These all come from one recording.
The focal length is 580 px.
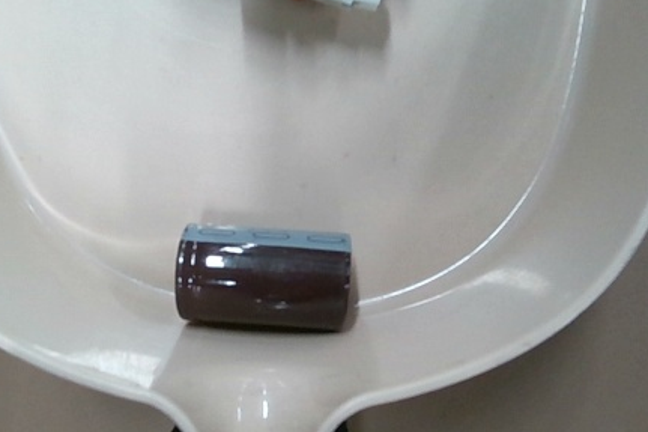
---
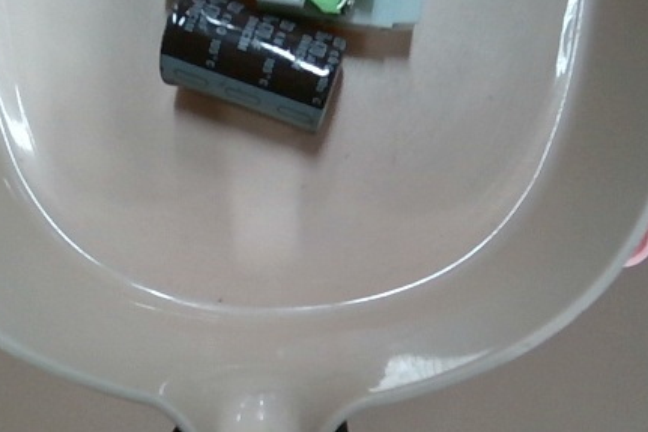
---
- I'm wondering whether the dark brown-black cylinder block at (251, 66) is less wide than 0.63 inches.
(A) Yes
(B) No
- (B)
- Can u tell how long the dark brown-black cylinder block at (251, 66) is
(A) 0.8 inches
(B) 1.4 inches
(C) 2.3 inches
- (C)
